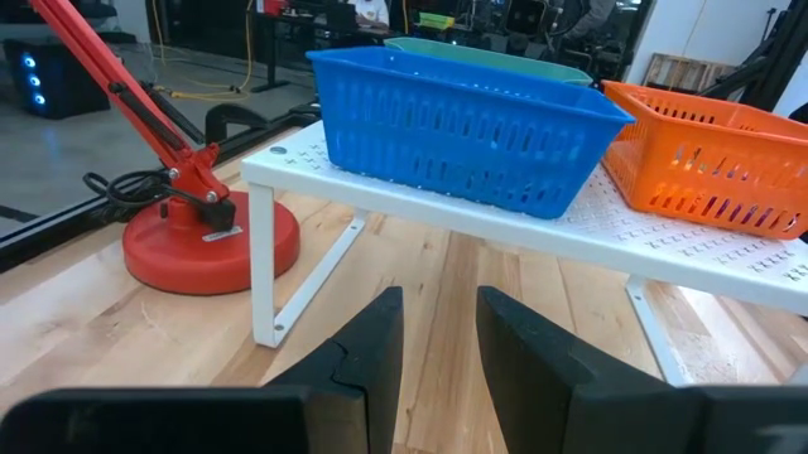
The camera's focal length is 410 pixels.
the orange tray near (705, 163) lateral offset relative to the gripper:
147 millimeters right.
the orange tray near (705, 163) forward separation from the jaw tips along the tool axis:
117 millimeters.
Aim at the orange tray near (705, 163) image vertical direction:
Up.
